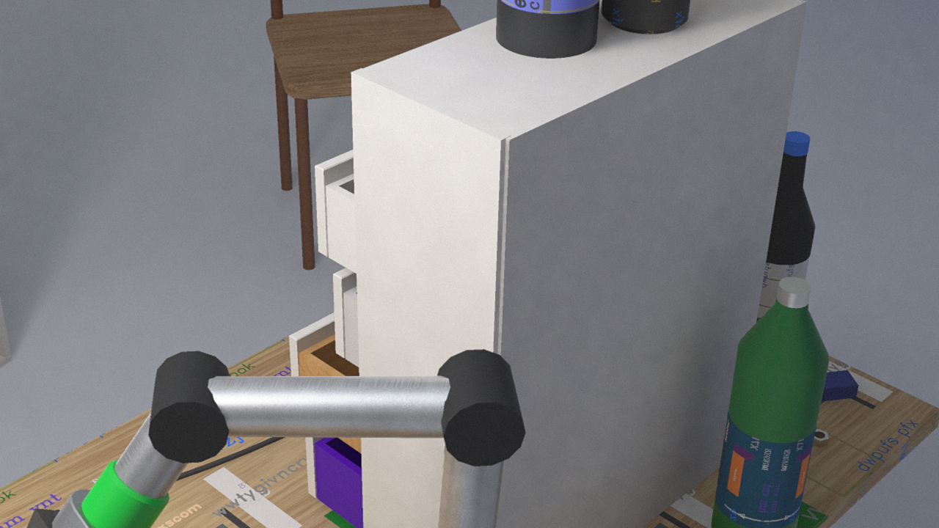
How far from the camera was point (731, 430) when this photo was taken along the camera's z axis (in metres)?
1.397

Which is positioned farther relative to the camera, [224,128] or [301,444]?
[224,128]

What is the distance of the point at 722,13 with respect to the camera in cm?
126.7

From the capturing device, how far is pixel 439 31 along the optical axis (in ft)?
10.550

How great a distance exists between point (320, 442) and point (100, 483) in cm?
44.3

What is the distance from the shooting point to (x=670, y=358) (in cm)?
137.8

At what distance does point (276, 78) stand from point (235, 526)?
2.017 meters

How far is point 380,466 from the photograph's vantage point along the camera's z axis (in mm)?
1341

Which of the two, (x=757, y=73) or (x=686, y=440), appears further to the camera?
(x=686, y=440)

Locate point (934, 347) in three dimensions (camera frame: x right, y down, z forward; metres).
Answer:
(0.998, 0.179, 2.985)

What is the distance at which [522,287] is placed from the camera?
3.726 feet

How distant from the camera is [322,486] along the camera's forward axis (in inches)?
58.11

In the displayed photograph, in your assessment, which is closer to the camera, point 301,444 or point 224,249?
point 301,444

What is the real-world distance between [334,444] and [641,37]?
0.546 meters

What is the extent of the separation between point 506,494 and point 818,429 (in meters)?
0.522

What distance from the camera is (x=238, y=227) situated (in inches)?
131.76

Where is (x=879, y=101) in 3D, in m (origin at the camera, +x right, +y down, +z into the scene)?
(1.187, -0.470, 4.020)
